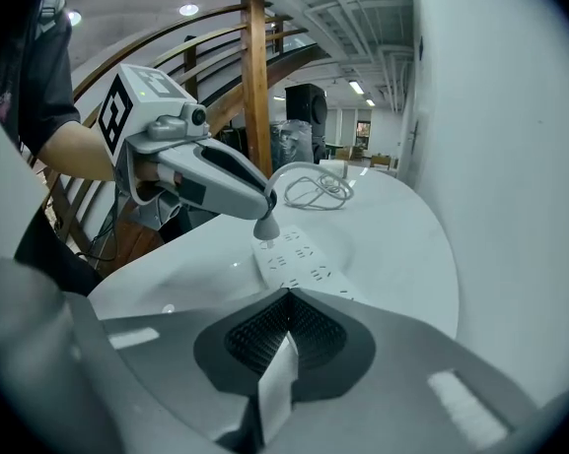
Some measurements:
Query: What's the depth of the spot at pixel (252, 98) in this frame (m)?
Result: 0.931 metres
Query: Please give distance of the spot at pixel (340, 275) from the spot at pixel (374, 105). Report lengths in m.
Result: 6.200 metres
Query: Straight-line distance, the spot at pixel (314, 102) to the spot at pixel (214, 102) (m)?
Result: 1.655 metres
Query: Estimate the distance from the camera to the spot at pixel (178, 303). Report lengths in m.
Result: 0.175 metres
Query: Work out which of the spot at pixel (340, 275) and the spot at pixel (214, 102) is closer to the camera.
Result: The spot at pixel (340, 275)
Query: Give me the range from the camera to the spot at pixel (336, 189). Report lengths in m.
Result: 0.435 metres
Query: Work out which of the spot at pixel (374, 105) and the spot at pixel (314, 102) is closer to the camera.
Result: The spot at pixel (314, 102)
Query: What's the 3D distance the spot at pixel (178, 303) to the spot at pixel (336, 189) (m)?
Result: 0.464 metres
